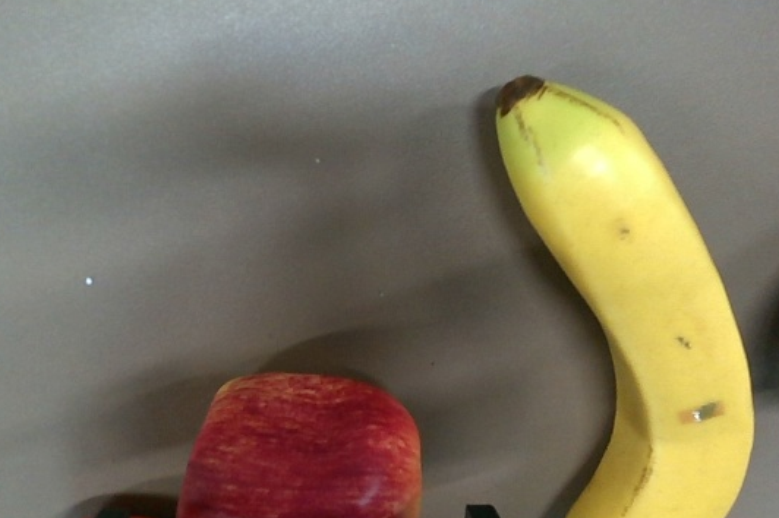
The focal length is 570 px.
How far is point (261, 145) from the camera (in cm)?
16.2
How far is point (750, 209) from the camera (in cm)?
18.1
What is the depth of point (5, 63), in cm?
14.9
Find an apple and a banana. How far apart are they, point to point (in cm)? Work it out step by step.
Apple: at (297, 511), depth ≈ 14.2 cm
Banana: at (598, 193), depth ≈ 13.7 cm
Offset in the image plane ≈ 10.8 cm
Depth offset = 14.2 - 13.7 = 0.5 cm
Straight-line distance = √(offset in the image plane² + depth offset²) = √(10.8² + 0.5²) = 10.8 cm
